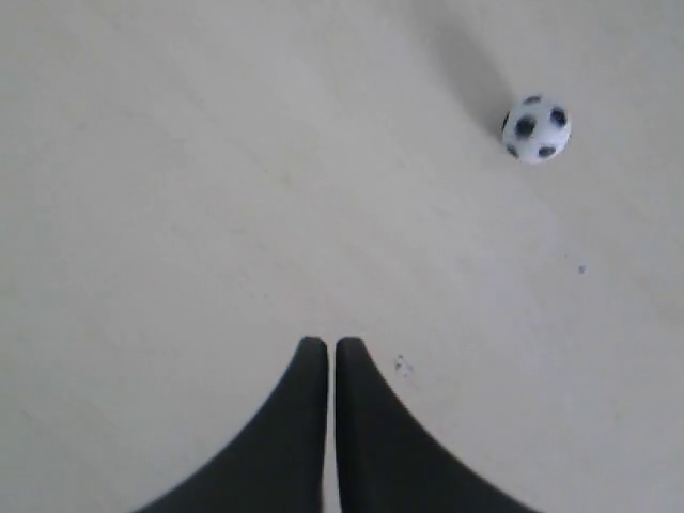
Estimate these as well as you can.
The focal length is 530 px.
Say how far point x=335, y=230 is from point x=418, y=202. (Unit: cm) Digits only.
5.1
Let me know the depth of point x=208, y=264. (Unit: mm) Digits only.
264
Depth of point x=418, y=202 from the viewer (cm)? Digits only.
29.6
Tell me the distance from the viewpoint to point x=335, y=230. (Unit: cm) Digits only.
28.2
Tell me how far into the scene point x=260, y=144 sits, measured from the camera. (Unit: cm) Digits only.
27.7
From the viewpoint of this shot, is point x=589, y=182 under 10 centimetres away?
no
